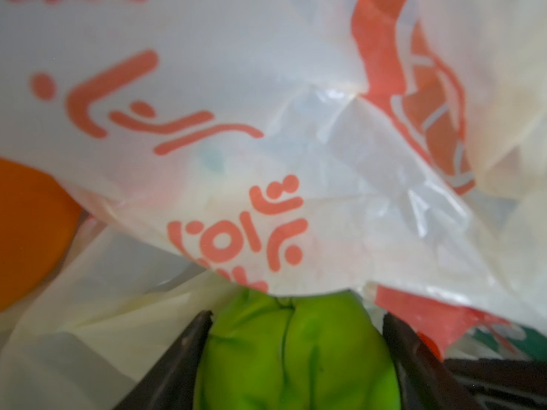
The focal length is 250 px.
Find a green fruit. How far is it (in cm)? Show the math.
Position in the image: (299, 358)
Opposite edges: (203, 349), (388, 349)
Size in pixels = 388 - 203 = 185 px
Real size ≈ 6.0 cm
Distance = focal length · real size / size in pixels = 250 · 6.0 / 185 = 8.1 cm
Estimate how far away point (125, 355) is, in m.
0.103
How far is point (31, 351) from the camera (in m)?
0.096
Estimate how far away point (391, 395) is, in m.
0.073
